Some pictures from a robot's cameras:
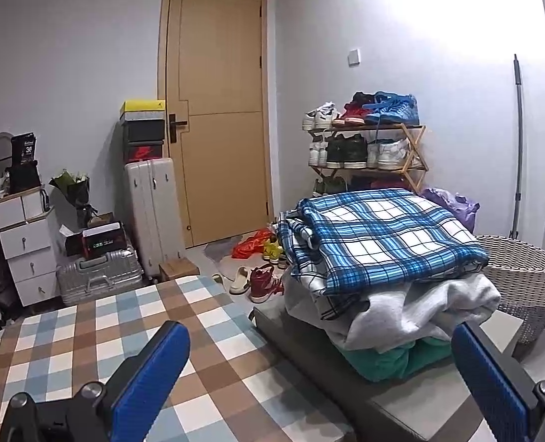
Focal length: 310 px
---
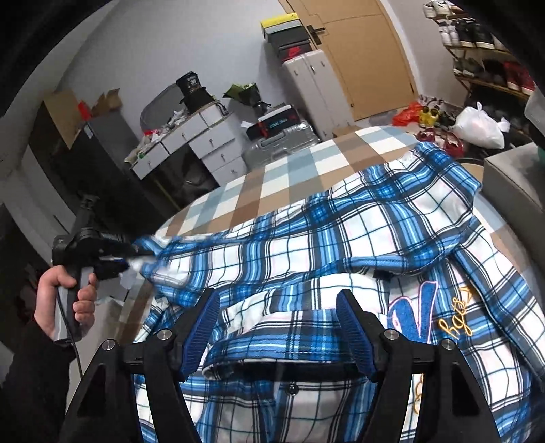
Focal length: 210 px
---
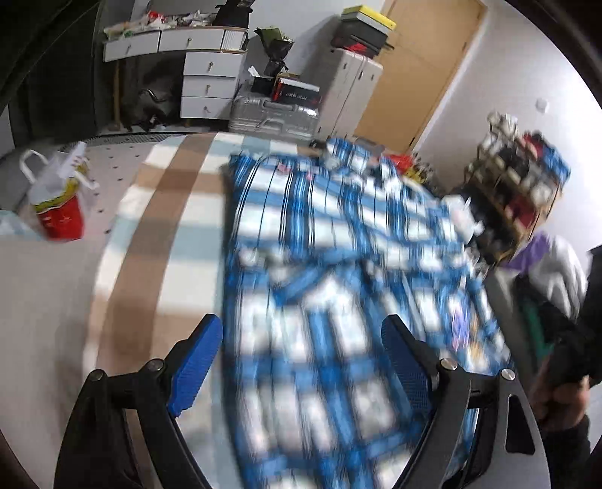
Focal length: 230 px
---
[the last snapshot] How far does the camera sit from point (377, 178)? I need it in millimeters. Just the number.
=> 424
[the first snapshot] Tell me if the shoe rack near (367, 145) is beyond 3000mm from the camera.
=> no
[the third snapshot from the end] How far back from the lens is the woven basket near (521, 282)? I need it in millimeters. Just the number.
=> 659
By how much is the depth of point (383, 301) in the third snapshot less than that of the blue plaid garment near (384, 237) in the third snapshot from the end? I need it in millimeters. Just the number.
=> 85
